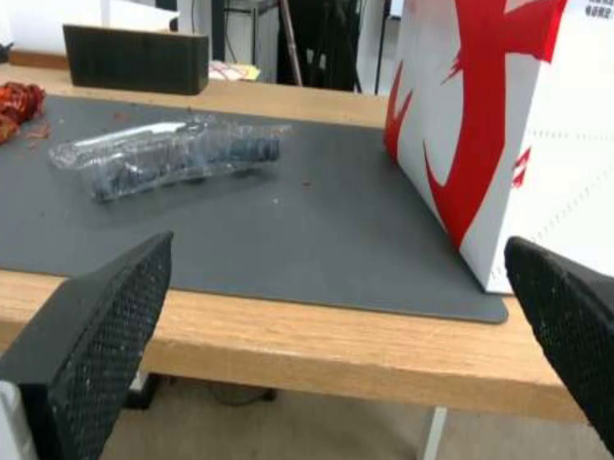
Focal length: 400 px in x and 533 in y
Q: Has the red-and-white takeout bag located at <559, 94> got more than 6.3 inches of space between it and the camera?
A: Yep
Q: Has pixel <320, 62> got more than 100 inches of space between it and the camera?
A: Nope
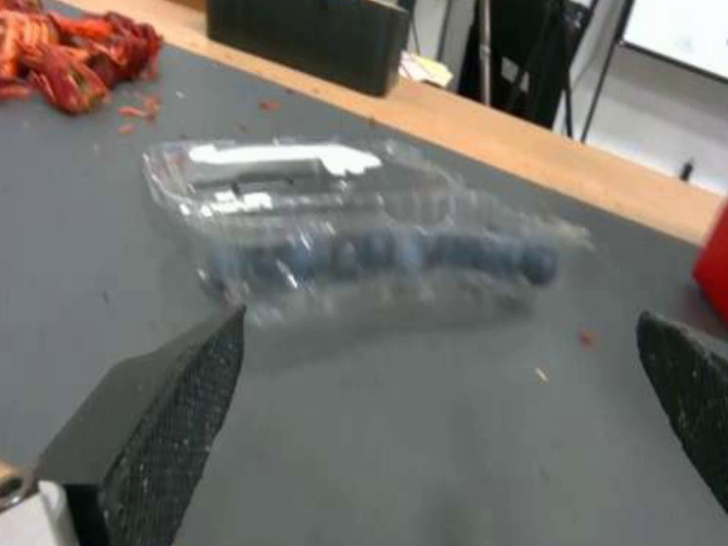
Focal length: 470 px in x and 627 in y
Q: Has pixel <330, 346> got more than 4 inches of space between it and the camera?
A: Yep
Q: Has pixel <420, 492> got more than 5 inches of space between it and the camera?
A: Yep
